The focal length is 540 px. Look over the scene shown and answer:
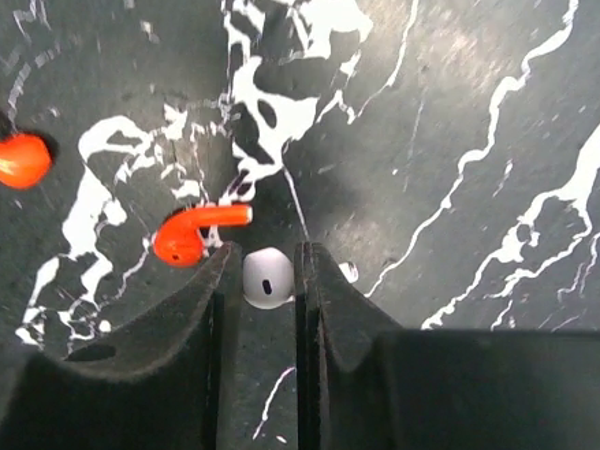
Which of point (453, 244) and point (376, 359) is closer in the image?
point (376, 359)

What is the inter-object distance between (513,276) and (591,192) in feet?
0.125

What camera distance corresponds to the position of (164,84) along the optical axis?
15.9 centimetres

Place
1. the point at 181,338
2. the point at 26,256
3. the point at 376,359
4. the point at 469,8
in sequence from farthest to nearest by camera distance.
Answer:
the point at 26,256 > the point at 469,8 > the point at 181,338 > the point at 376,359

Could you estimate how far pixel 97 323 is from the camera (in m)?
0.190

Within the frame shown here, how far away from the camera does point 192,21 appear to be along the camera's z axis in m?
0.152

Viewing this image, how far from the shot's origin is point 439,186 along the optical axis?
0.174m

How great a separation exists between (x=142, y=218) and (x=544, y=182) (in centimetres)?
13.1

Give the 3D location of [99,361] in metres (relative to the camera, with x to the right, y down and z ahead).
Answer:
(-0.015, 0.010, 0.040)

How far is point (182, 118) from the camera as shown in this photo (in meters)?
0.163

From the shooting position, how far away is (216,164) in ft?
0.554

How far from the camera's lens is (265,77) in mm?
159

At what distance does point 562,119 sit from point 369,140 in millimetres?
61

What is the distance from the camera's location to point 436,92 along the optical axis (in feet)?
0.532

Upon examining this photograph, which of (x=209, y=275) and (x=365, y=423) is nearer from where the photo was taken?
(x=365, y=423)

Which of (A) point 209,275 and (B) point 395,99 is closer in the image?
(A) point 209,275

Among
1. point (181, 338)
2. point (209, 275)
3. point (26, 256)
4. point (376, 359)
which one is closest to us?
point (376, 359)

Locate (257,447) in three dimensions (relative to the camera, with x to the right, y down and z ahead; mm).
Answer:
(-16, 86, 213)

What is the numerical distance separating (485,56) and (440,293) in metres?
0.080

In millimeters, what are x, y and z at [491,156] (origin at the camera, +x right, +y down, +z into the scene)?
(61, -22, 170)

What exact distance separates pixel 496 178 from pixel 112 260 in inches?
5.09

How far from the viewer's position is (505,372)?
34 mm

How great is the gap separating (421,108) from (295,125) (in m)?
0.039
